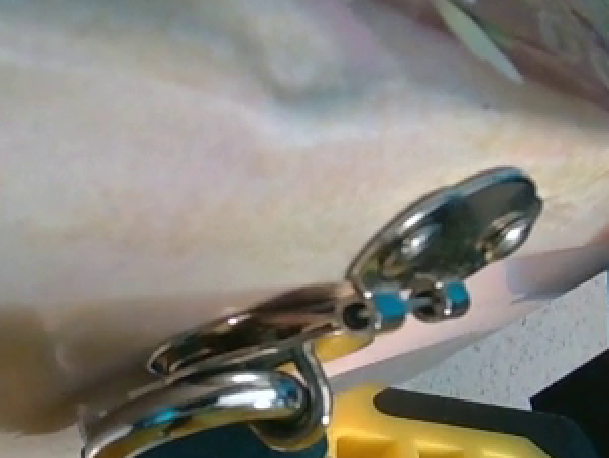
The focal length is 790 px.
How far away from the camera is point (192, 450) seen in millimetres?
77

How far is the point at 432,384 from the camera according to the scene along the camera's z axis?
38.0cm

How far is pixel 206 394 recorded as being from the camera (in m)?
0.07

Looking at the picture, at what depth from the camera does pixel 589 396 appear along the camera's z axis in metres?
0.16

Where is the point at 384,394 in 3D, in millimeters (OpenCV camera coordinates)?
(12, 27, 130)

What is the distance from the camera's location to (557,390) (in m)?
0.17

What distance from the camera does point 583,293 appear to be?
0.54 meters

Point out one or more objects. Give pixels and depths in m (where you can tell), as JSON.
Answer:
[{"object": "thin bright-metal shackle", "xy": [212, 392], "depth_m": 0.072}, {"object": "riveted silver hasp", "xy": [468, 224]}]

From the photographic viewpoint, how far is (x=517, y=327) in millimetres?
458

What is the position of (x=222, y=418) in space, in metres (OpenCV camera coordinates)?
(-0.008, 0.018, 0.072)

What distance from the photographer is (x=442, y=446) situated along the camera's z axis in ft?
0.41
